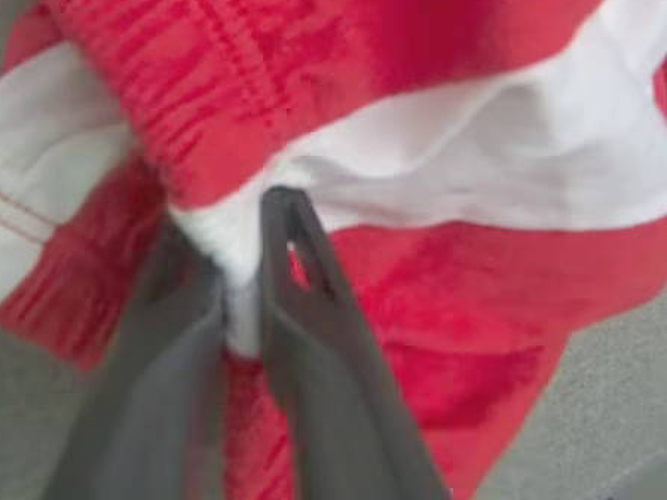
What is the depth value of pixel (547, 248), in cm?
12.3 cm
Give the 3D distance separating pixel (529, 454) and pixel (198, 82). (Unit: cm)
14.3 cm
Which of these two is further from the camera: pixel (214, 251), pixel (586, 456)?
pixel (586, 456)
